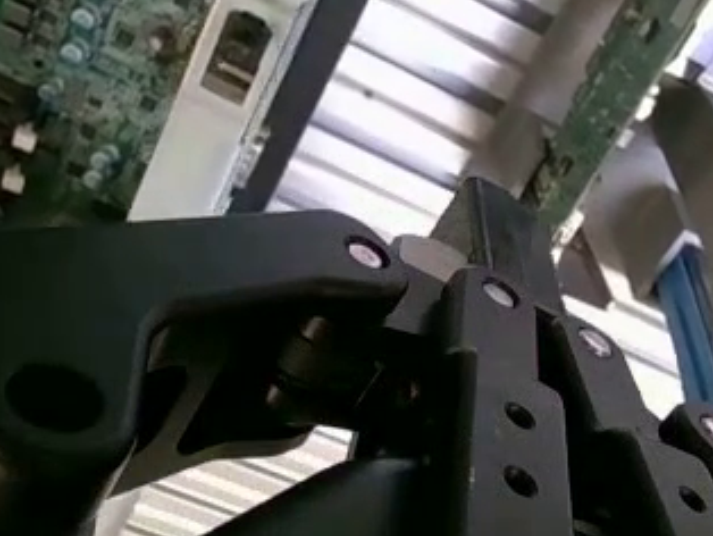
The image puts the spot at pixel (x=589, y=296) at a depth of 0.276 m.
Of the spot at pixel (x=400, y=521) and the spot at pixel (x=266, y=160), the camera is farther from the spot at pixel (x=266, y=160).
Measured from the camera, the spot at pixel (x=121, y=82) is 0.358 m away.
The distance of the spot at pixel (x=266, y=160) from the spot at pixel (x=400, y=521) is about 0.296 m.
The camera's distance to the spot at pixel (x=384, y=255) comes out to 0.116 m.
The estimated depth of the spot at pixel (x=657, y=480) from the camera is 0.089 m.
